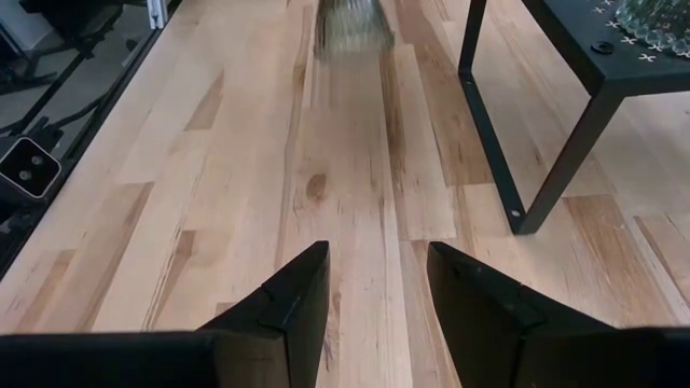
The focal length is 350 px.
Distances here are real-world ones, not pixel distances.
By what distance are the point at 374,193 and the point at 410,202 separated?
1.22 inches

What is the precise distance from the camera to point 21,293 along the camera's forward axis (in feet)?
0.88

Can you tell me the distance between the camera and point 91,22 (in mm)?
587

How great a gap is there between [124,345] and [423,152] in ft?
1.00

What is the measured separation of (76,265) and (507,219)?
1.134ft

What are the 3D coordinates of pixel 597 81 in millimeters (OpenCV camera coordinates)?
(112, -52, 157)

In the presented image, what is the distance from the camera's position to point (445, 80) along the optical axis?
383 mm

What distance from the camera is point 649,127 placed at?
0.31 meters

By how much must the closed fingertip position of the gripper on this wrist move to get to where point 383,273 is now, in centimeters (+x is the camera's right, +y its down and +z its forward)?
(1.3, 3.7, 14.3)

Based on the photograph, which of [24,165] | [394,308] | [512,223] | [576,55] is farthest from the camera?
[24,165]

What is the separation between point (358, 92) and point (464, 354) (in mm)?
339

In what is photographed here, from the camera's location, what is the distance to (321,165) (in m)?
0.32

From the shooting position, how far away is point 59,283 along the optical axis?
0.27 metres

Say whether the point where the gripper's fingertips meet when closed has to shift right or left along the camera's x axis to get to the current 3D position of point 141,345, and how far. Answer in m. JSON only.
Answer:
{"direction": "left", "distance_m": 0.031}

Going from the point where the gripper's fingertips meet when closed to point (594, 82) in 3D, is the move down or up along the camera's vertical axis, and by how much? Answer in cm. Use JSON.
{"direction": "up", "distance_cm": 7.1}

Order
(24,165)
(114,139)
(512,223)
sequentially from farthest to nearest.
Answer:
(114,139), (24,165), (512,223)

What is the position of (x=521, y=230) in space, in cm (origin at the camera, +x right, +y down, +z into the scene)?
(12.5, 2.5, 25.5)

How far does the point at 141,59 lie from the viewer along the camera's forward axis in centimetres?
47.6

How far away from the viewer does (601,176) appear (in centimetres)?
28.6

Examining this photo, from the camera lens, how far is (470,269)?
8.2cm

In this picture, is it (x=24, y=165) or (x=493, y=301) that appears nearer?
(x=493, y=301)

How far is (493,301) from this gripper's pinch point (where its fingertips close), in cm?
4.5

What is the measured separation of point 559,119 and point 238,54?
387 mm

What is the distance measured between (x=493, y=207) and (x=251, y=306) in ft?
0.82

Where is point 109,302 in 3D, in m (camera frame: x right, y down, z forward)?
(-0.179, 0.079, 0.257)

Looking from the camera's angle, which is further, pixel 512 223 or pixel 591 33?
pixel 512 223

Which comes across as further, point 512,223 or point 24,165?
point 24,165
